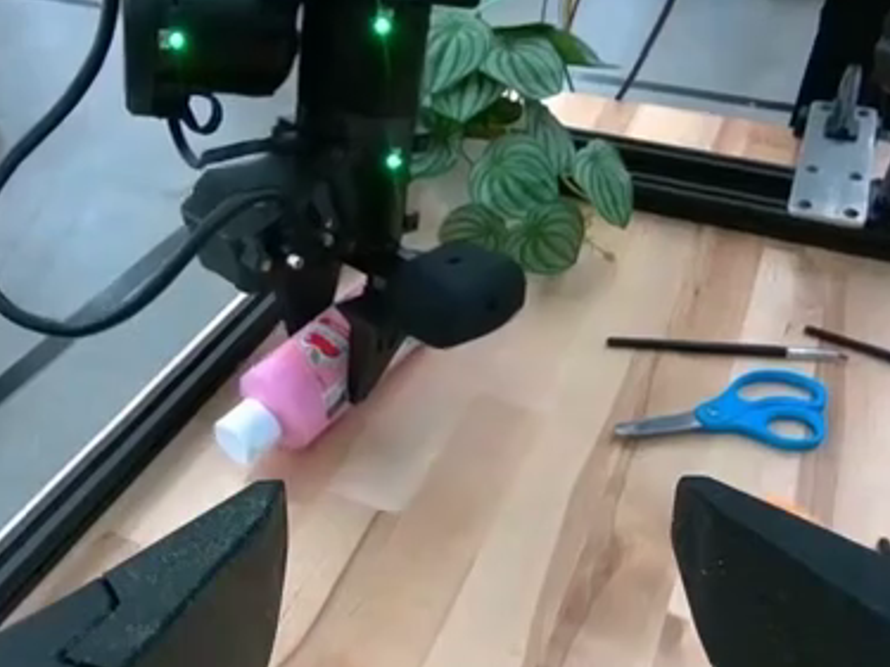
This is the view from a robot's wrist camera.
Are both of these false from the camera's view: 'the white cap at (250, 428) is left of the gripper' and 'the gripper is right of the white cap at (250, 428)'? no
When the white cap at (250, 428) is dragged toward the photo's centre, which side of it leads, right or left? right
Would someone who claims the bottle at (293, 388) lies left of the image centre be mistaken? no
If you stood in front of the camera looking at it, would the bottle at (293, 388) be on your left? no
